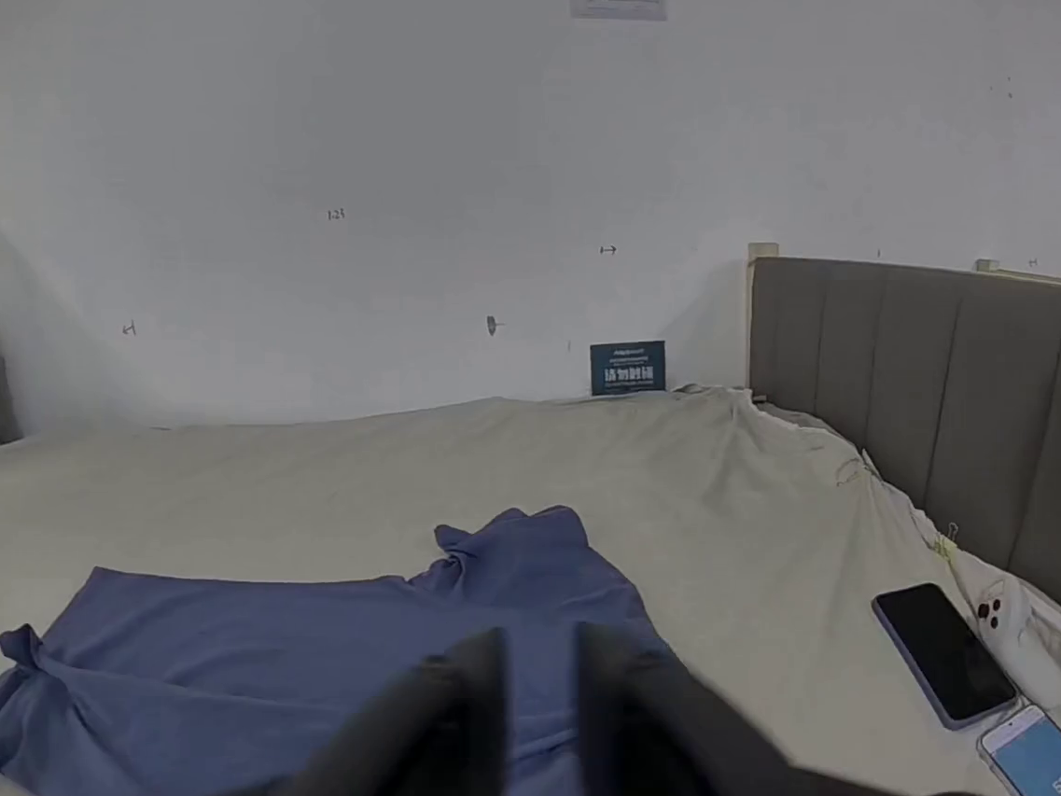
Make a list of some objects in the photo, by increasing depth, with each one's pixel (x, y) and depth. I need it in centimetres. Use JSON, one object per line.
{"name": "black smartphone", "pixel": [963, 682], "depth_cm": 30.2}
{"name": "dark blue sign", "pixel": [615, 369], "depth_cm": 122.7}

